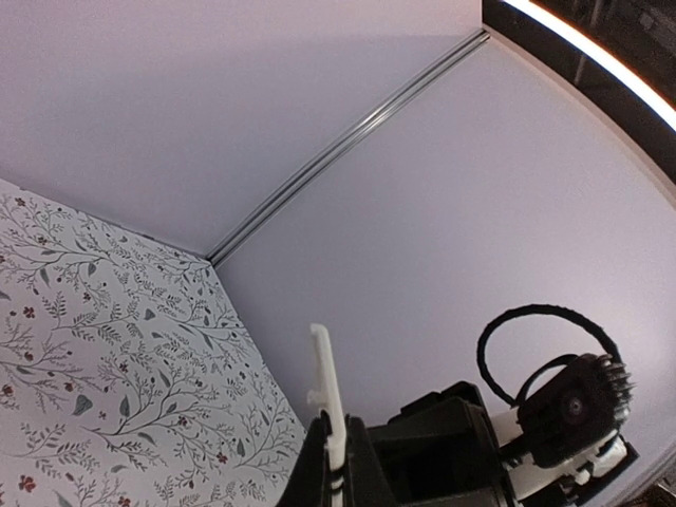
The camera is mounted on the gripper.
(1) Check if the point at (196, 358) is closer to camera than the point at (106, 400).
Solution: no
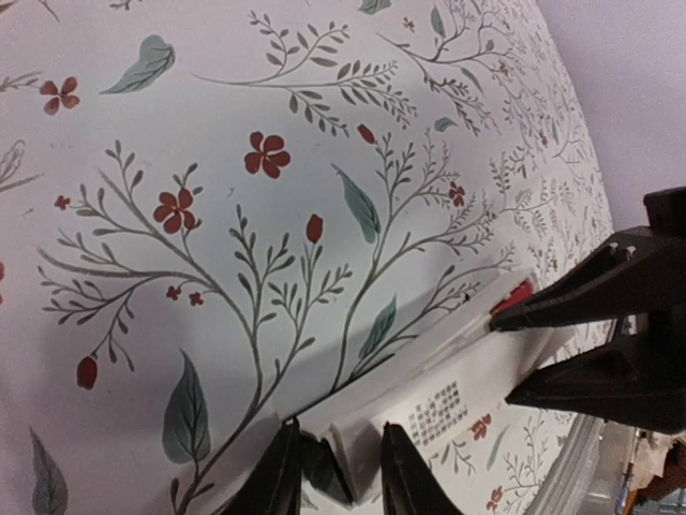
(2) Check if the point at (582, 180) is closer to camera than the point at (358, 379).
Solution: no
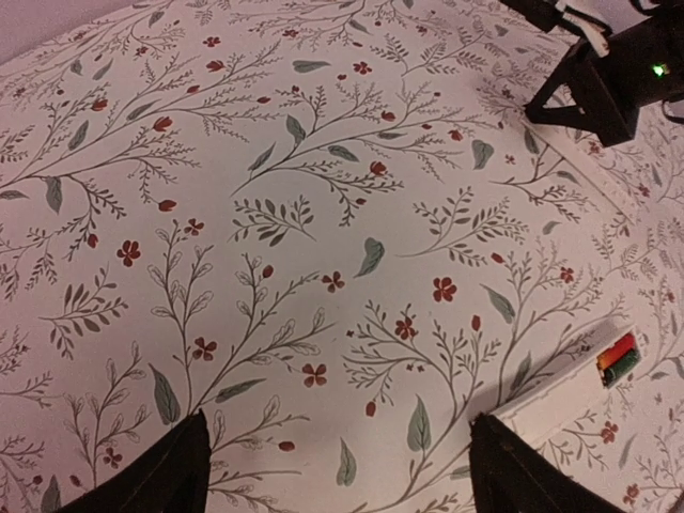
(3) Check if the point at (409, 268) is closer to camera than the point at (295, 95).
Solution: yes
